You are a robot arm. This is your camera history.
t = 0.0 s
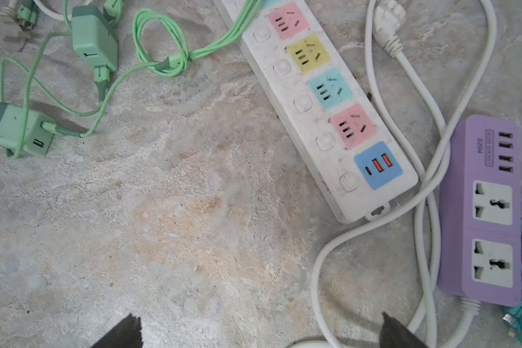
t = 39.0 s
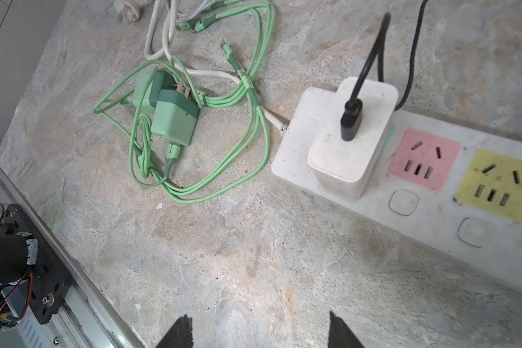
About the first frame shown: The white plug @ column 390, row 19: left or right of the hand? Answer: right
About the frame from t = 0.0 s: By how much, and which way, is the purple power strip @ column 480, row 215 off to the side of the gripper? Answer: Should be 8.0in to the right.
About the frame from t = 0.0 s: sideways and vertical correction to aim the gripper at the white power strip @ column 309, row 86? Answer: Translate 2.2in to the right and 2.7in up.
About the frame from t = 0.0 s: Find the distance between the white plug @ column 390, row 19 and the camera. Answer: Depth: 10.2in.
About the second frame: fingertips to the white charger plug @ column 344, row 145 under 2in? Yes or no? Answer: No.
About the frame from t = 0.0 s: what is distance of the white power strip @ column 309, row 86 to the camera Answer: Maybe 9.5in.
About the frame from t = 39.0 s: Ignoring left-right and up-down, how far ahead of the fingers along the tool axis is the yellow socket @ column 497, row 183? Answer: 2.9in ahead.
